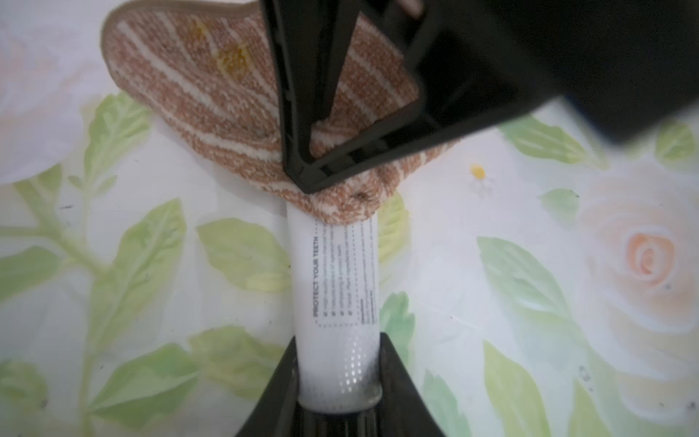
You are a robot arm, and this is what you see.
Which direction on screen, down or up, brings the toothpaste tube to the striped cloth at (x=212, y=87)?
Up.
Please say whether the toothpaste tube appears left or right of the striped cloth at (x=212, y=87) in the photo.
Right.
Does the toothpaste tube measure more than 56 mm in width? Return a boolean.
False
